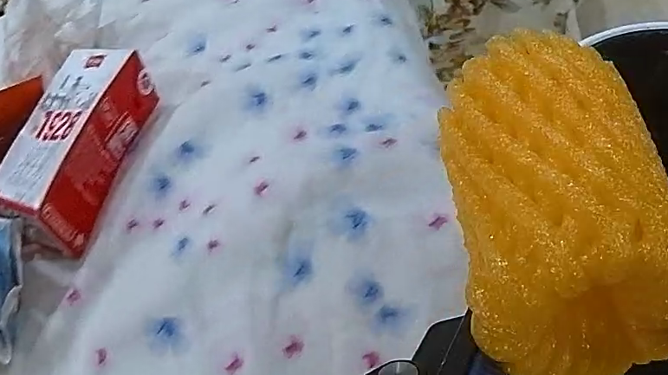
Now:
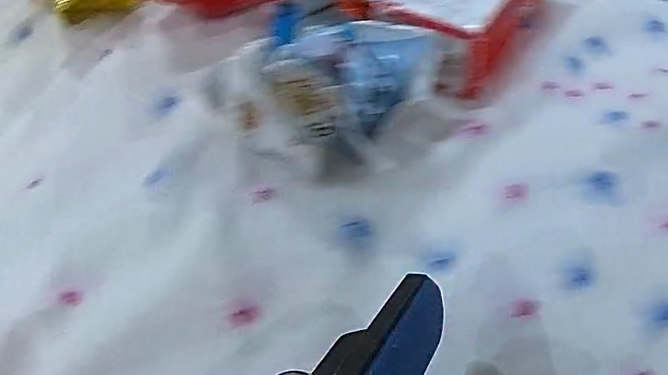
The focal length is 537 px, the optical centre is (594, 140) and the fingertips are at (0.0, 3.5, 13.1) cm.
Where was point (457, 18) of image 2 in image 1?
[32, 192]
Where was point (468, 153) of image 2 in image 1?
[68, 324]
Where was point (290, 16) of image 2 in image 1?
out of view
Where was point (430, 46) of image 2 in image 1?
[18, 229]
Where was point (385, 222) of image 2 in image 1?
out of view
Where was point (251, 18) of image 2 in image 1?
out of view
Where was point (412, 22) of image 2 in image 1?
[6, 209]
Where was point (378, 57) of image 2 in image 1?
out of view
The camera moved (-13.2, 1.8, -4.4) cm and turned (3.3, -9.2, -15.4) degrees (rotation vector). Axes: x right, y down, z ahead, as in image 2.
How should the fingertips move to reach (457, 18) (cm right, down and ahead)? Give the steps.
Match in image 1: (32, 192)
Lens distortion: too large to triangulate
Depth: about 18.2 cm
Right of the camera: about -4.8 cm
Down from the camera: about -4.3 cm
From the fingertips = (right, down, depth) - fingertips = (-4.8, -4.3, 18.2) - (0.0, 3.5, 13.1) = (-4.8, -7.8, 5.1) cm
Would closing now pinch that exact spot? no
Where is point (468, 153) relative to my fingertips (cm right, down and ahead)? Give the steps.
Match in image 1: (68, 324)
Lens distortion: too large to triangulate
Depth: about 18.1 cm
Right of the camera = (x - centre x) * depth / focal length = (468 - 594) * 18.1 / 537 = -4.2 cm
Down from the camera = (y - centre y) * depth / focal length = (153 - 140) * 18.1 / 537 = 0.4 cm
From the fingertips = (right, down, depth) - fingertips = (-4.2, 0.4, 18.1) - (0.0, 3.5, 13.1) = (-4.2, -3.1, 5.0) cm
Would closing now pinch that exact spot? no
